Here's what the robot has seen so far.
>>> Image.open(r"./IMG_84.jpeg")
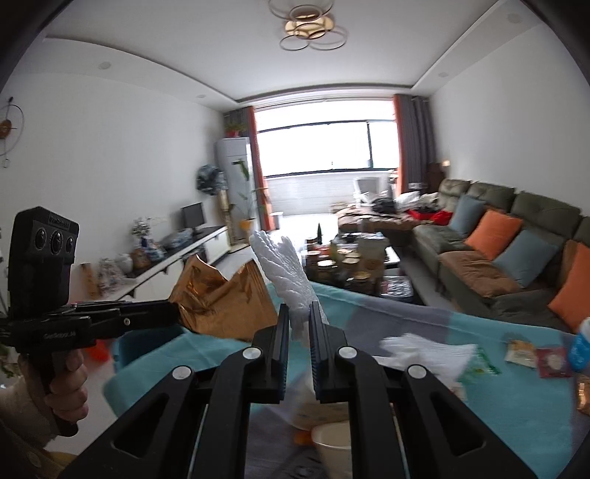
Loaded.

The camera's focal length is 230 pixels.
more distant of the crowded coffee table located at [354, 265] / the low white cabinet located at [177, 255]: The low white cabinet
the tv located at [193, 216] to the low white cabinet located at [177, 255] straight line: 2.7 feet
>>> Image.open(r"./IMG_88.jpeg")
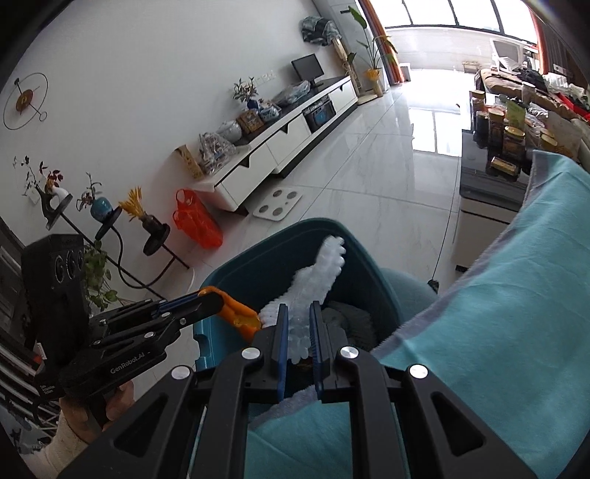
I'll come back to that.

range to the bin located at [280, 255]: 0.9 feet
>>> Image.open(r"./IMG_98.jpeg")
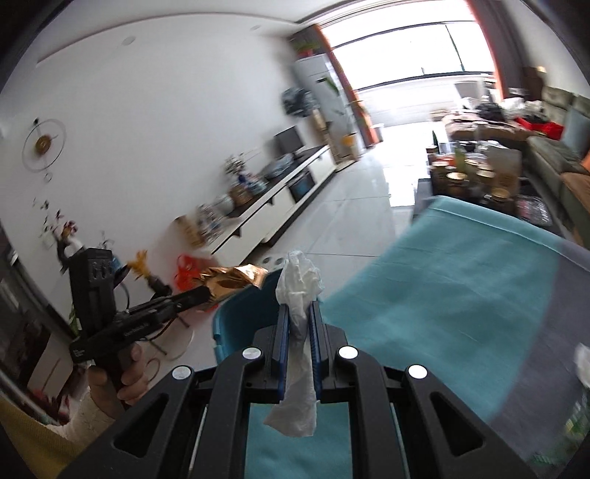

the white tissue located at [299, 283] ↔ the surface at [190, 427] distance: 0.3 feet
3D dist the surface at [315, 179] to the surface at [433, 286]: 7.9 feet
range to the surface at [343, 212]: 6.5 feet
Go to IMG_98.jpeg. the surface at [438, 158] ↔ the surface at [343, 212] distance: 3.6 feet
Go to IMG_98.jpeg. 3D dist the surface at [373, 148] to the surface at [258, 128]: 6.2 feet
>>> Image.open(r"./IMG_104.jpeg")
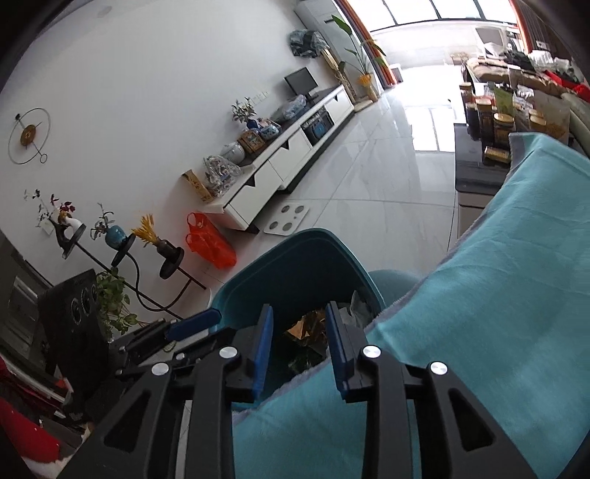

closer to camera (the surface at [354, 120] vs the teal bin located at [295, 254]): The teal bin located at [295, 254]
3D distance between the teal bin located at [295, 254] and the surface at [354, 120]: 8.3 feet
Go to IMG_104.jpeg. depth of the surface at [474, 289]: 0.3 feet
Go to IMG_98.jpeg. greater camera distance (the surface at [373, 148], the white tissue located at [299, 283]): The surface at [373, 148]
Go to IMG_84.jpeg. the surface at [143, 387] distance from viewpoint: 0.8 feet
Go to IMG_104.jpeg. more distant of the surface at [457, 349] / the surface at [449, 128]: The surface at [449, 128]
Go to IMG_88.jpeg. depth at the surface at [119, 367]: 0.3 feet
